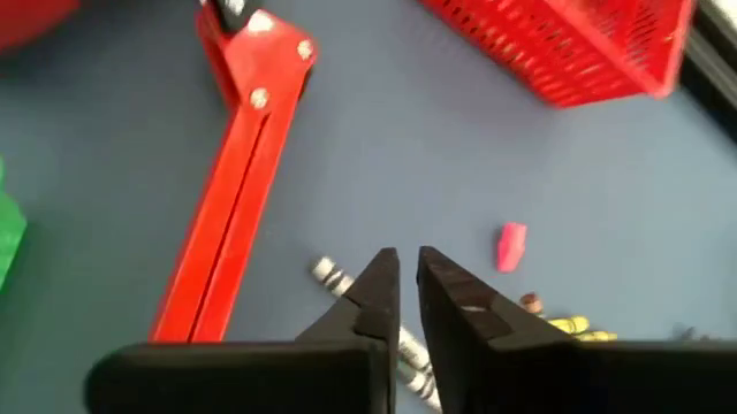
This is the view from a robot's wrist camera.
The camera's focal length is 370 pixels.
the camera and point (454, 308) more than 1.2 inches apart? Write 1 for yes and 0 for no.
1
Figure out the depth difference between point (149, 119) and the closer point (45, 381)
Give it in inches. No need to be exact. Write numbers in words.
one inch
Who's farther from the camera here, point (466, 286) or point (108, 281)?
point (108, 281)
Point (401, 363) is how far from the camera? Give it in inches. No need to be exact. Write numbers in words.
six inches
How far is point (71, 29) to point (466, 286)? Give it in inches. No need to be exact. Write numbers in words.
seven inches
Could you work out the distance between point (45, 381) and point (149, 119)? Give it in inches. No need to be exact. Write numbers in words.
four inches
